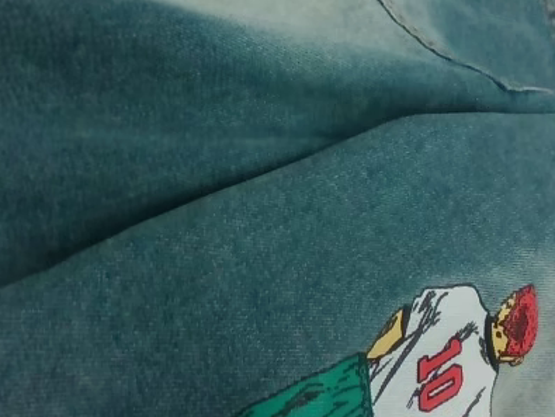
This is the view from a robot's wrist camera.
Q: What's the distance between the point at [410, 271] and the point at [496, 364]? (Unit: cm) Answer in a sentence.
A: The distance of the point at [410, 271] from the point at [496, 364] is about 4.7 centimetres.
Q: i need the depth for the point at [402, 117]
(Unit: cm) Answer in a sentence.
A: Along the camera's viewing axis, the point at [402, 117] is 28.6 centimetres out.
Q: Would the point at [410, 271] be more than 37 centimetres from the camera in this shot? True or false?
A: False
